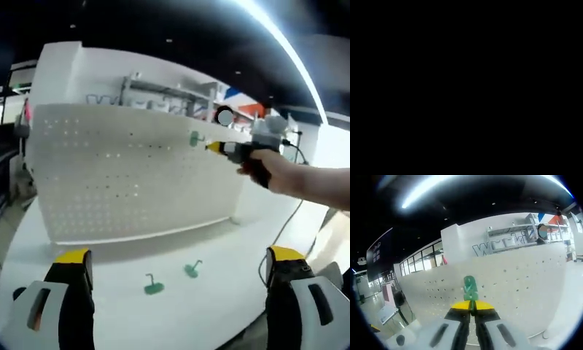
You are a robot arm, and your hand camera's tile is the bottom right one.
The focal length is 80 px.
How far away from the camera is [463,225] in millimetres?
2751

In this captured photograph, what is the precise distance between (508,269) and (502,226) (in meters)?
2.781

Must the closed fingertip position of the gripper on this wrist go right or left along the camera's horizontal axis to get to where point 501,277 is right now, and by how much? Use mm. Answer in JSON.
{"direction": "right", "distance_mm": 52}

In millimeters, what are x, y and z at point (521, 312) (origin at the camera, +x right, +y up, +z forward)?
(133, -128, 144)

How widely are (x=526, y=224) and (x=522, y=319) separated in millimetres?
2476

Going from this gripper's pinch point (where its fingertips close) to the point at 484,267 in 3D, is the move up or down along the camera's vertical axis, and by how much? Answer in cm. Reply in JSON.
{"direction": "up", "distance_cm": 4.9}

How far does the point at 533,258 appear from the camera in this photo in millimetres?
128

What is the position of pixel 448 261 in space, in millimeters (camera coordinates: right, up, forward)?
(-850, 130, 2756)

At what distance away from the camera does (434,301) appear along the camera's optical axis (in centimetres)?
21.0

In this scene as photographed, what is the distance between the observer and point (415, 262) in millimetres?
4342

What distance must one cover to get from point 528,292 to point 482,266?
0.131 meters

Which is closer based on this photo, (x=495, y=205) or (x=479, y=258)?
(x=479, y=258)

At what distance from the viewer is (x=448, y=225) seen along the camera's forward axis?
2.652 meters

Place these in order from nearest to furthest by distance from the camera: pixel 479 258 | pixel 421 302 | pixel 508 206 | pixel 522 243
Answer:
1. pixel 479 258
2. pixel 421 302
3. pixel 508 206
4. pixel 522 243

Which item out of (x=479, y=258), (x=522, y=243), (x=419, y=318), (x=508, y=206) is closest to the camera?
(x=479, y=258)

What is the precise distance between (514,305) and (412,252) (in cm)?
563.4

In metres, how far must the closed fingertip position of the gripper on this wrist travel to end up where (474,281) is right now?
0.044

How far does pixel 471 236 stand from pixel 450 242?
786mm

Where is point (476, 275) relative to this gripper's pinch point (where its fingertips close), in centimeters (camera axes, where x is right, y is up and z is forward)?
(-0.1, 3.1, 3.7)

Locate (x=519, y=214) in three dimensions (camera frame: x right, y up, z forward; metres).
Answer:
(1.826, 1.900, 2.056)

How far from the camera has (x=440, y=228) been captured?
107.62 inches

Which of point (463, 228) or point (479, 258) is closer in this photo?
point (479, 258)

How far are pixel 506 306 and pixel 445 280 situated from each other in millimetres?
164

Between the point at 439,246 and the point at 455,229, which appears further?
the point at 439,246

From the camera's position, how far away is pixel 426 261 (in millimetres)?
4027

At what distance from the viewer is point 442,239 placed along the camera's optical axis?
9.146 ft

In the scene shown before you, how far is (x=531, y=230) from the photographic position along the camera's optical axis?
1.971 metres
